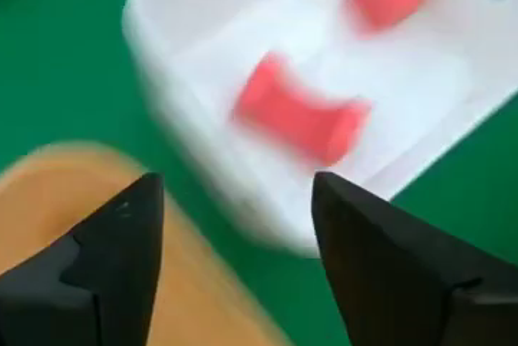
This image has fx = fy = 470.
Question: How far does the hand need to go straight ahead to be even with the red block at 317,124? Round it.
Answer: about 13 centimetres

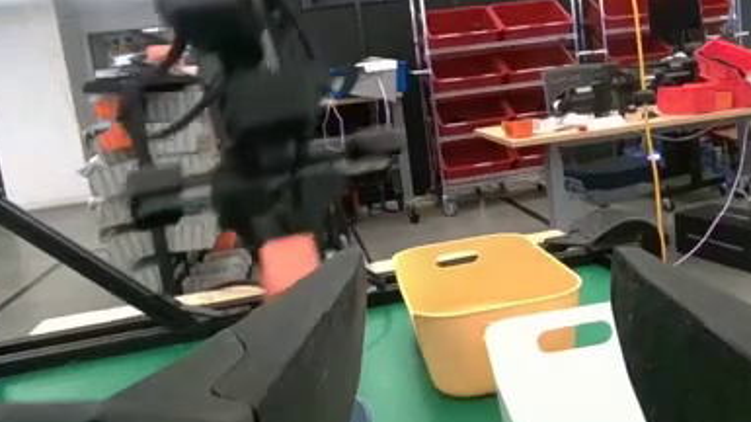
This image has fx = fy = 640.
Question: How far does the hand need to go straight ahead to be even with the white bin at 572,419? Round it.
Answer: about 23 centimetres

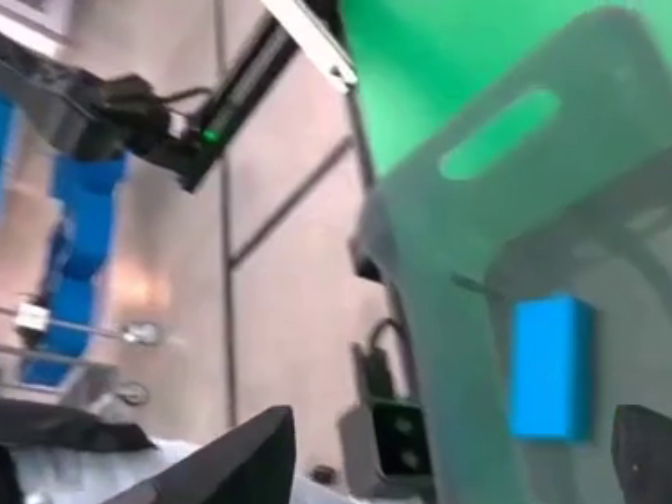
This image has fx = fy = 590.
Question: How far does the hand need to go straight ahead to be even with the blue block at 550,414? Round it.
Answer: about 12 centimetres

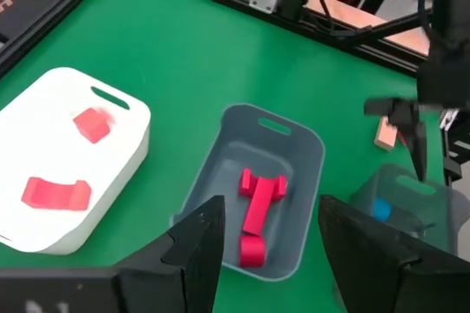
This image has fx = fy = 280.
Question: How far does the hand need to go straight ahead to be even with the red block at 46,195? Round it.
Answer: about 19 centimetres

